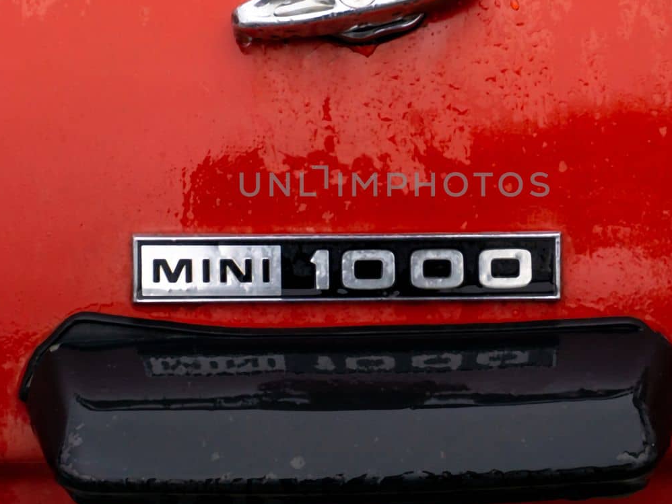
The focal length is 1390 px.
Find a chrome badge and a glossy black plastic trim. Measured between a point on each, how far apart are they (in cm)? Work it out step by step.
Chrome badge: pixel (343, 268), depth ≈ 58.5 cm
Glossy black plastic trim: pixel (349, 410), depth ≈ 53.5 cm
Difference in the image plane ≈ 5.2 cm
Depth difference = 58.5 − 53.5 = 5.0 cm
Total distance = √(difference in the image plane² + depth difference²) = √(5.2² + 5.0²) = 7.2 cm
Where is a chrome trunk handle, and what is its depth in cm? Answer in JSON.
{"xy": [359, 0], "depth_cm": 57.2}
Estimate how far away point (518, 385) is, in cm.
54.9
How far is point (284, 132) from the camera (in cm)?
58.6
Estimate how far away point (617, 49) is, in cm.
59.0
